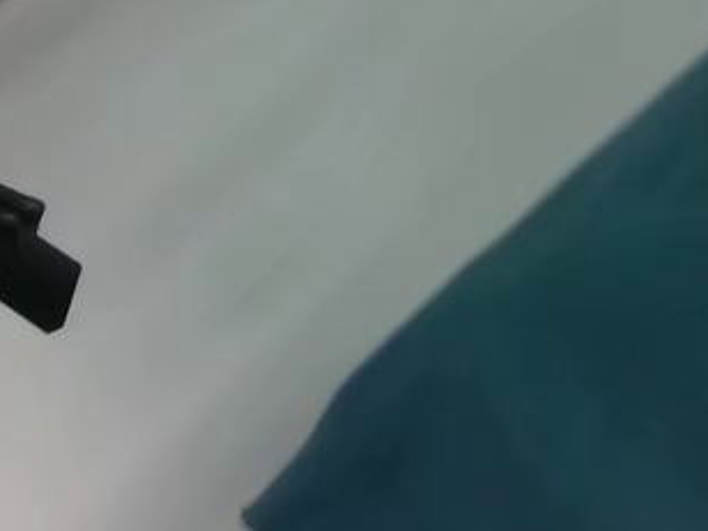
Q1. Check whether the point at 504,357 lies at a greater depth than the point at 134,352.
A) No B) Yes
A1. A

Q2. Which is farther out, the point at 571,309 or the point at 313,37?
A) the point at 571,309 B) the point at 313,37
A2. B

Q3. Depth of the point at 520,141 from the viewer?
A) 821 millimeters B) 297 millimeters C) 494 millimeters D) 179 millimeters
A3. C

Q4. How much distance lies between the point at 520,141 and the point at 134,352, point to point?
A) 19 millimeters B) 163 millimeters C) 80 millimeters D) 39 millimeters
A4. B

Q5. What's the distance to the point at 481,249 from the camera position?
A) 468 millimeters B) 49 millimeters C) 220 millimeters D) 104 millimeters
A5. A

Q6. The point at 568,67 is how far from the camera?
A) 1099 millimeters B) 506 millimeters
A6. B

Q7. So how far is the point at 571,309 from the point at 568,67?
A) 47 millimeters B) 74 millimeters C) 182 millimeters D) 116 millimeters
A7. D

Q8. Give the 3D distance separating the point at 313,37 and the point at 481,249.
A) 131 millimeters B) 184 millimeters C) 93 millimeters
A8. B

